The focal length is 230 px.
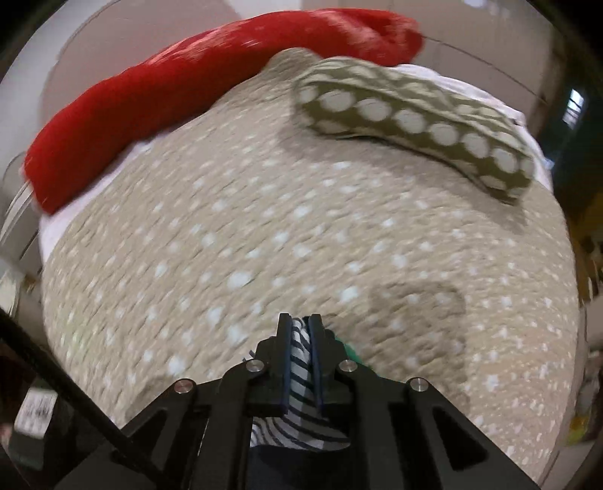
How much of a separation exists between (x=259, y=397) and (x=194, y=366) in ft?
0.42

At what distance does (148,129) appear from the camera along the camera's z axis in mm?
356

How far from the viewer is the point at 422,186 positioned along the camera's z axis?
0.26 m

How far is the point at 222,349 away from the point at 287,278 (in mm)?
82

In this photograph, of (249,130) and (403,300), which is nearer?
(403,300)

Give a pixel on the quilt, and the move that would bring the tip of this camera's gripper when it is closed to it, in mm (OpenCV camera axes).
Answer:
(263, 225), offset (-35, -70, 103)

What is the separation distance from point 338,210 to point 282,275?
3.70 inches

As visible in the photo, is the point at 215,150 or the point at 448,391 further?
the point at 215,150

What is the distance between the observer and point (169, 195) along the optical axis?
0.27 meters

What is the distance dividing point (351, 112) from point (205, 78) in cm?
32.2

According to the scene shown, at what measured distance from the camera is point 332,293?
0.19m

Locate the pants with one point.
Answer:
(299,377)

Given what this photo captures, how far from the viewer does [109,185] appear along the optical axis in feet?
0.95

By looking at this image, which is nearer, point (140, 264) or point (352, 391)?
point (352, 391)

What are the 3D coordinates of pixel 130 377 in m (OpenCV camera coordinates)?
(-0.156, 0.111, 0.154)

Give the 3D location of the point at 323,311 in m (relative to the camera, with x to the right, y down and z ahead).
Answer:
(0.021, 0.043, 0.184)

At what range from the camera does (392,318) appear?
178 millimetres

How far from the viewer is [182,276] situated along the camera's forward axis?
8.10 inches

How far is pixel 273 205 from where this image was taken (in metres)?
0.25

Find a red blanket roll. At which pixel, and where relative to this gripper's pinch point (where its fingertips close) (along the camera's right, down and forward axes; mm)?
[188, 87], offset (-222, -385, 204)
